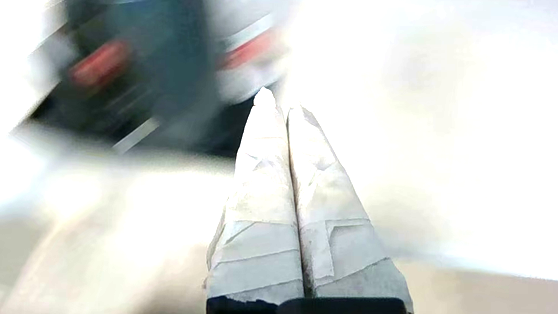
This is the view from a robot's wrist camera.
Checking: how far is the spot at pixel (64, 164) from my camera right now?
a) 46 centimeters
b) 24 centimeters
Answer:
a
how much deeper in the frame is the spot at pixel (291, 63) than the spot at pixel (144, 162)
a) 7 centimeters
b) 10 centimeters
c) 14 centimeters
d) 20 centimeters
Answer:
b
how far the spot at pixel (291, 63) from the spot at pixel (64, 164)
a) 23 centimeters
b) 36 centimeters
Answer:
b
